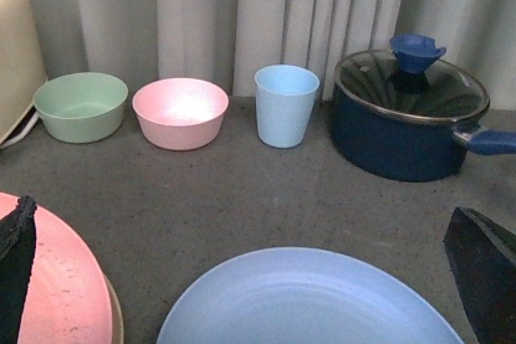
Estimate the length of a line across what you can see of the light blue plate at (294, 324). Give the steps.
Actual span ≈ 20.8 cm
Edges: (163, 324), (448, 324)
Span in pixels = 448 − 163 = 285 px
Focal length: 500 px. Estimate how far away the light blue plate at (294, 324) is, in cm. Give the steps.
Depth = focal length × actual span / span in pixels = 500 × 20.8 / 285 = 36.5 cm
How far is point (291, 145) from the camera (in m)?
0.591
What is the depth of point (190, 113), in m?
0.643
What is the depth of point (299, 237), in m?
0.469
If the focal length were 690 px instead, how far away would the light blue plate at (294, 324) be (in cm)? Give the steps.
Depth = focal length × actual span / span in pixels = 690 × 20.8 / 285 = 50.4 cm
